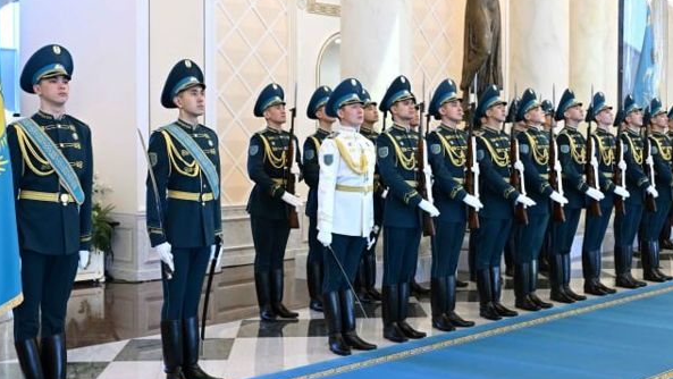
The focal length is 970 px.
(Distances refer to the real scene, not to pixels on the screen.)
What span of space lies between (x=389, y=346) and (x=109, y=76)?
11.4 feet

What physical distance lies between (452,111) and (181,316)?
2.02 metres

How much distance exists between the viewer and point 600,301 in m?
6.39

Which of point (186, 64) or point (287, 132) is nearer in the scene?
point (186, 64)

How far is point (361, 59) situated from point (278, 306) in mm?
2295

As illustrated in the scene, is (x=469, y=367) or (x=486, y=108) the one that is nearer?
(x=469, y=367)

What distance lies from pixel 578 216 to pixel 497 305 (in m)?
1.14

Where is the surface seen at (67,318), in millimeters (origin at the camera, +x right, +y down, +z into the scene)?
(-1608, 770, 6069)

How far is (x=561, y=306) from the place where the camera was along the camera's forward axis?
6193 mm

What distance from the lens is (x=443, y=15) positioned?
33.7 feet

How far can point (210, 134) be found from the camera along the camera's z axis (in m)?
4.34

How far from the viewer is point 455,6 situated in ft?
34.2

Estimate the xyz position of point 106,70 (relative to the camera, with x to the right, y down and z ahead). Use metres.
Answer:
(-1.72, -0.90, 7.45)

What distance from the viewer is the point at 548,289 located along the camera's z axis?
7.04 meters

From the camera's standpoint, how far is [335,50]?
9317 mm

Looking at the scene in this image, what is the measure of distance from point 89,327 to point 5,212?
82.0 inches

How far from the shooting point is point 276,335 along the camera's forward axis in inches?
214

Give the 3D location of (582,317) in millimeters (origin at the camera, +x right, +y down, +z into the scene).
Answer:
(1501, 779, 5855)

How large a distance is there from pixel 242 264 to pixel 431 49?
3.44 metres

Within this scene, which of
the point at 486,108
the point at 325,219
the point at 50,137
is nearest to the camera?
the point at 50,137

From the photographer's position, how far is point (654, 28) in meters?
12.2

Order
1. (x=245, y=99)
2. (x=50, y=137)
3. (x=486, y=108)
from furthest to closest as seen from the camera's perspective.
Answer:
(x=245, y=99) → (x=486, y=108) → (x=50, y=137)

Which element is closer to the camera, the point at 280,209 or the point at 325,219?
the point at 325,219
